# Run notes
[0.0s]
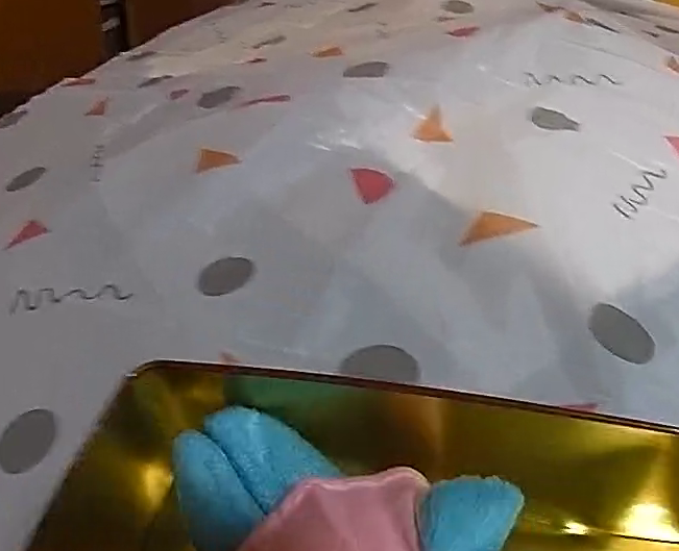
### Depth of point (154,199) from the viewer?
~0.344 meters.

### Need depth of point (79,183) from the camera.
~0.377 meters.

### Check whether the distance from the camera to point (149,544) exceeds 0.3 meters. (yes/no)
No.

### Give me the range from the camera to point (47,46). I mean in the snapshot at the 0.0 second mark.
~0.954 meters.

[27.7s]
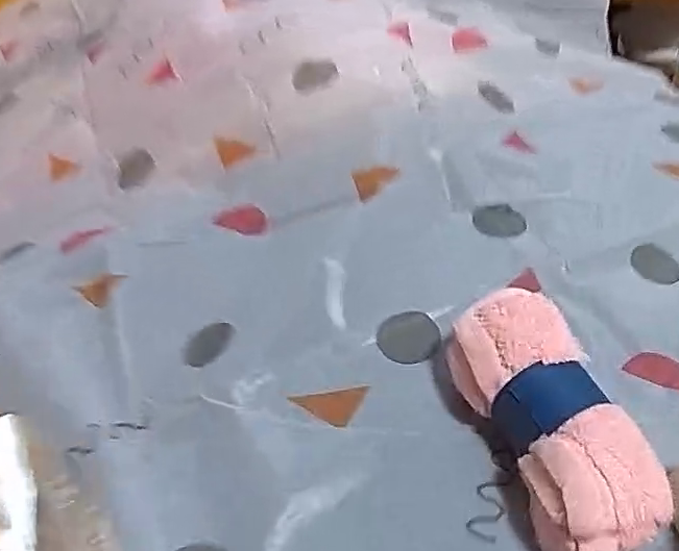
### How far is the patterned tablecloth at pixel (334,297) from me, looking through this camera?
~0.331 meters.

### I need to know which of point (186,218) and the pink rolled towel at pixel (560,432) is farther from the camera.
Point (186,218).

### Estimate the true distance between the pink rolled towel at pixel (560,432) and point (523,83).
~0.351 meters.

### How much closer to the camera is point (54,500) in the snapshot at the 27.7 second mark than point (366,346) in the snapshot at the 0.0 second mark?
0.076 meters.

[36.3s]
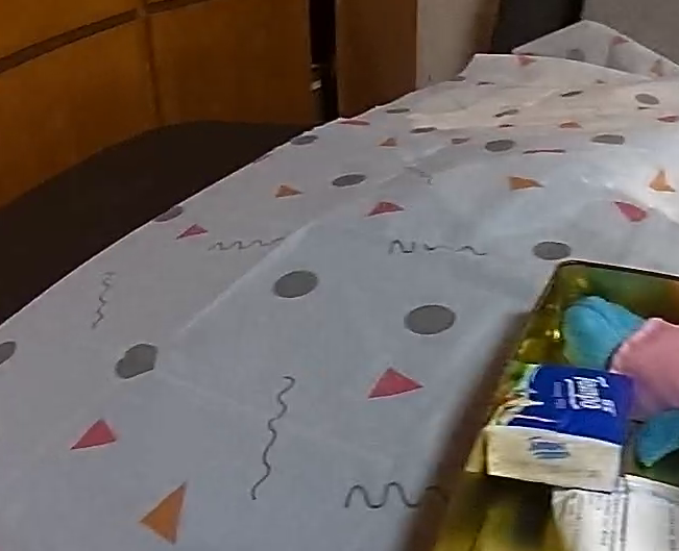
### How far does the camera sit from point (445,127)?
~0.721 meters.

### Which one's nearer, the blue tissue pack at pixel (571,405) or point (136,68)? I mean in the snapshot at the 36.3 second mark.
The blue tissue pack at pixel (571,405).

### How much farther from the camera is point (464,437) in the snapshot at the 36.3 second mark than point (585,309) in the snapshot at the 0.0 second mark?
0.045 meters.

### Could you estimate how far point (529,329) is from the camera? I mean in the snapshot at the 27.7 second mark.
~0.263 meters.

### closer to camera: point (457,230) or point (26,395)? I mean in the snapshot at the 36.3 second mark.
Point (26,395).

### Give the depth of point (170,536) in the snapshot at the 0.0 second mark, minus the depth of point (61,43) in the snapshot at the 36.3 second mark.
-0.640 meters.

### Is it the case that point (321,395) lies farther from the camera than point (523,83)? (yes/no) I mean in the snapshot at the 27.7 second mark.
No.

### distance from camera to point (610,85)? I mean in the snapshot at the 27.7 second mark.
~0.516 meters.

